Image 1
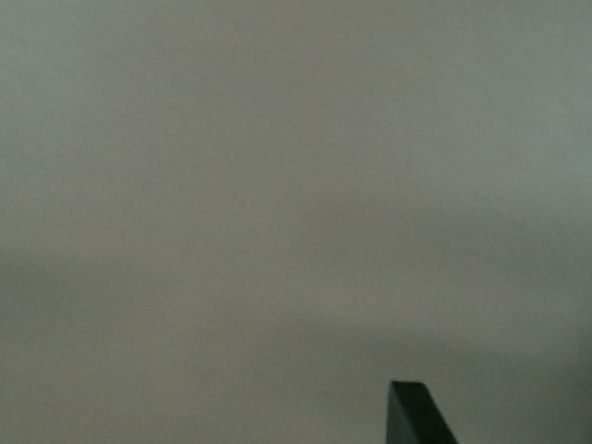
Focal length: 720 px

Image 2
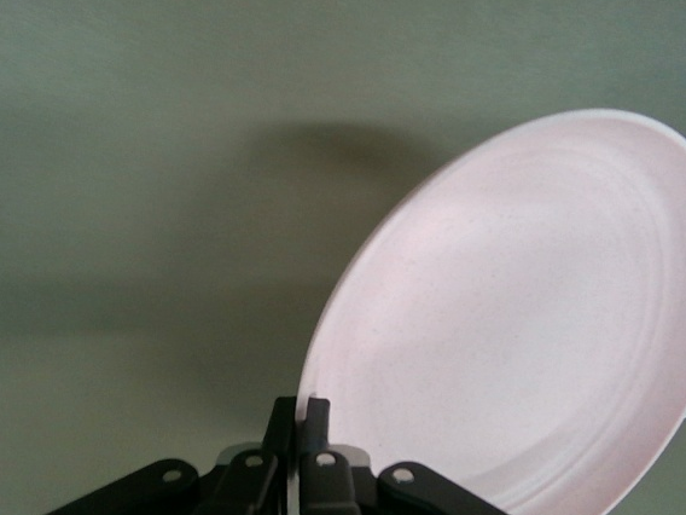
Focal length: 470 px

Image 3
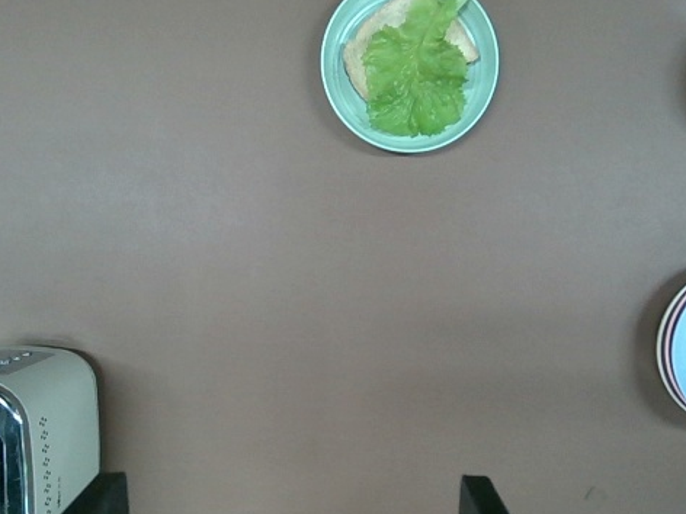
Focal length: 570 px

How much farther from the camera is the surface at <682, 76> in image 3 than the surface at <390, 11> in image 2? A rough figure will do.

44 centimeters.

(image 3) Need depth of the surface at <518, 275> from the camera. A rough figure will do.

About 67 centimeters.

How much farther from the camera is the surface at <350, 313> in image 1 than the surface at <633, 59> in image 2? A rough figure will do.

8 centimeters.

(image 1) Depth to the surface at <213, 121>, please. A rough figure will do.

About 33 centimeters.

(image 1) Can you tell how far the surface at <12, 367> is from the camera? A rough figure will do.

About 34 centimeters.

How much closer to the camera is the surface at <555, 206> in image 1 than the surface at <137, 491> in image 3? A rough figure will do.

31 centimeters.

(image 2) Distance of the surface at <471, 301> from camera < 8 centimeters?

No.

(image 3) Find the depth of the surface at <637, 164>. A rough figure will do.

About 67 centimeters.

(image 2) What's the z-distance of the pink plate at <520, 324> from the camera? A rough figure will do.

About 19 centimeters.

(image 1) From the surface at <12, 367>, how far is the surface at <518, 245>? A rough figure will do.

About 24 centimeters.

